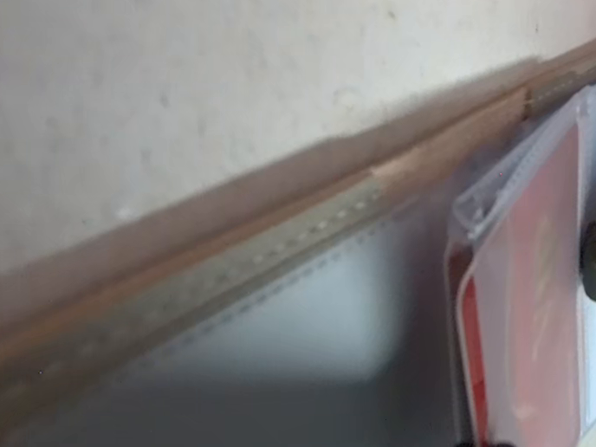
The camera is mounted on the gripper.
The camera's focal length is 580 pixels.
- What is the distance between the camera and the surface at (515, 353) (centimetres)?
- Looks like 10.4 cm.
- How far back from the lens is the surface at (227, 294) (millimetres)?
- I'd say 76 mm.
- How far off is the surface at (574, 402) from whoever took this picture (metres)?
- Roughly 0.133 m.
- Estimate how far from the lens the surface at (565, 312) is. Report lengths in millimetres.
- Its depth is about 120 mm.
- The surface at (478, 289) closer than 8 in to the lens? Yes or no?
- yes
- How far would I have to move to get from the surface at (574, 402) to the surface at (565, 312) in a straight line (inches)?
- I'd say 1.1 in.
